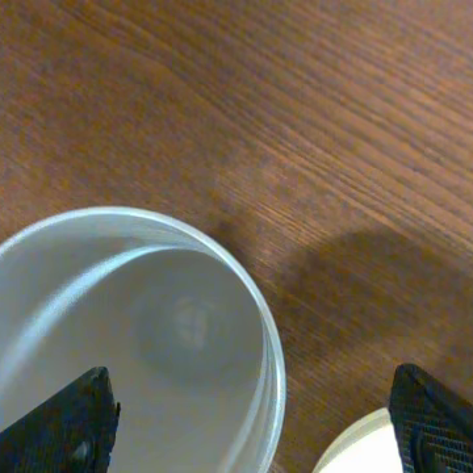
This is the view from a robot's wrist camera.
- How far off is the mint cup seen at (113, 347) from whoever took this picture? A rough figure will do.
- Seen from the camera, the mint cup seen at (113, 347) lies at a depth of 7 inches.
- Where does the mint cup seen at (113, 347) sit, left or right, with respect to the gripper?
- The mint cup seen at (113, 347) lies to the gripper's left.
